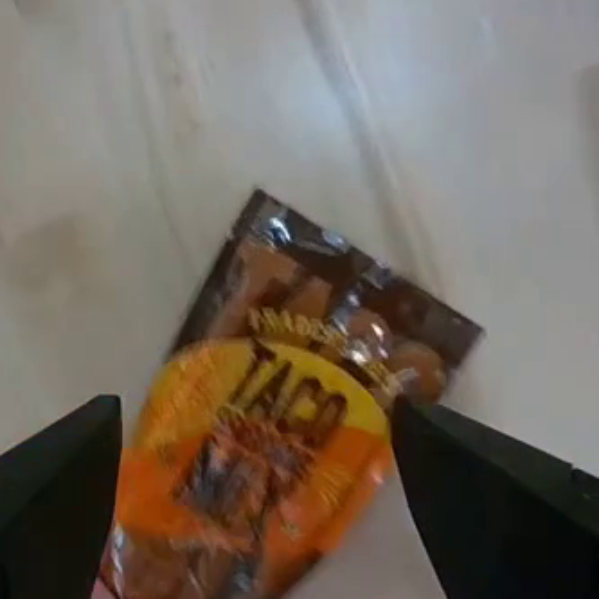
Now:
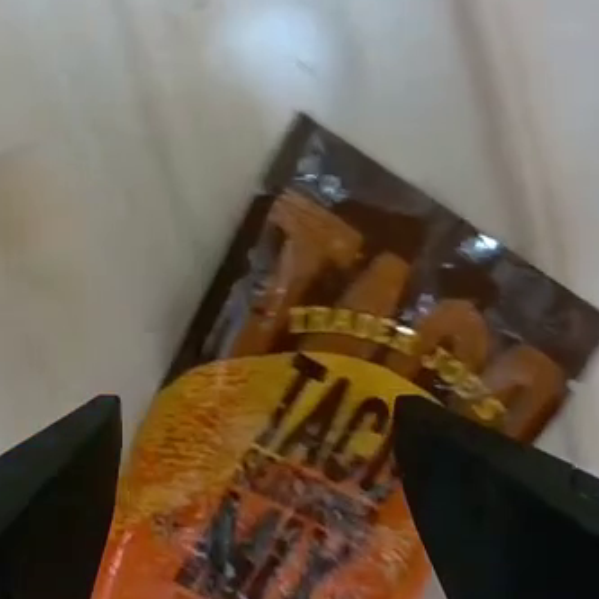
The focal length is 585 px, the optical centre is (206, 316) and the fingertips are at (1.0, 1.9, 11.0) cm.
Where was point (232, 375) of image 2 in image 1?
[212, 355]
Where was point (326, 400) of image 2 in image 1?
[276, 376]
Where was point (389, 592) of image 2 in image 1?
[327, 521]
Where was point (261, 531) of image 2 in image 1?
[232, 466]
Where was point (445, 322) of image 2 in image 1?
[359, 326]
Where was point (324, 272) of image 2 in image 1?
[272, 289]
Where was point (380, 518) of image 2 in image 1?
[316, 463]
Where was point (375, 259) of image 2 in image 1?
[307, 282]
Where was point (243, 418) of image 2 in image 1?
[219, 384]
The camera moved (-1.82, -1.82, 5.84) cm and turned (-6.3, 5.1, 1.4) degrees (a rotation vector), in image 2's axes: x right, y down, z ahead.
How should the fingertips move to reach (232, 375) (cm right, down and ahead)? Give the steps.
In image 1: (212, 355)
Lens distortion: small
Without the rotation = (212, 355) rotated by (6.3, -5.1, -1.4) degrees = (160, 291)
Disparity in y = 291 - 375 = -84 px
Pixels from centre = 291 - 316 = -25 px
Depth = (focal length * move down - pixels from centre * move ahead) / disparity = (585 * (-1.82) - (-25) * 5.84) / (-84) = (-1064.7 - (-146)) / (-84) = -918.7 / (-84) = 10.9 cm
Right of the camera = (x - centre x) * depth / focal length = (232 - 206) * 10.9 / 585 = 0.5 cm
Down from the camera = (y - centre y) * depth / focal length = (375 - 316) * 10.9 / 585 = 1.1 cm
From the fingertips = (right, down, depth) - fingertips = (0.5, 1.1, 10.9) - (1.0, 1.9, 11.0) = (-0.5, -0.8, -0.1) cm
Between the fingers? yes
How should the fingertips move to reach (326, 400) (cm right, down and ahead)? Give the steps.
In image 1: (276, 376)
Lens distortion: small
Without the rotation = (276, 376) rotated by (6.3, -5.1, -1.4) degrees = (224, 310)
Disparity in x = 224 - 326 = -102 px
Pixels from centre = 224 - 206 = 18 px
Depth = (focal length * move right - pixels from centre * move ahead) / disparity = (585 * (-1.82) - 18 * 5.84) / (-102) = (-1064.7 - 105.12) / (-102) = -1169.82 / (-102) = 11.5 cm
Right of the camera = (x - centre x) * depth / focal length = (326 - 206) * 11.5 / 585 = 2.4 cm
Down from the camera = (y - centre y) * depth / focal length = (400 - 316) * 11.5 / 585 = 1.7 cm
From the fingertips = (right, down, depth) - fingertips = (2.4, 1.7, 11.5) - (1.0, 1.9, 11.0) = (1.4, -0.2, 0.5) cm
Between the fingers? maybe
